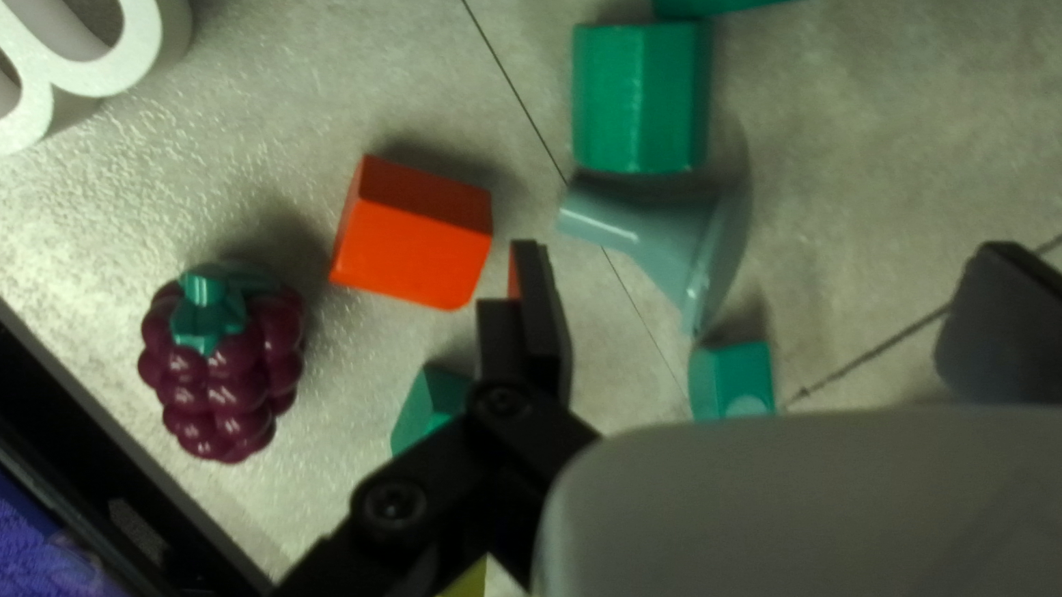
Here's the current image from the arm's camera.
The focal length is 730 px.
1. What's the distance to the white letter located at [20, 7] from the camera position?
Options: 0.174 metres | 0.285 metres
0.174 metres
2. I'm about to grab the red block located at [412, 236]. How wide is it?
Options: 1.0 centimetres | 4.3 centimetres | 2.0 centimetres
4.3 centimetres
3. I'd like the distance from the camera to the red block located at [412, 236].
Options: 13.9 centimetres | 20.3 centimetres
20.3 centimetres
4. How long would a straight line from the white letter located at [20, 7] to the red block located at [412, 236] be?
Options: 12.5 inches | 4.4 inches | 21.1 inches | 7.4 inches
4.4 inches
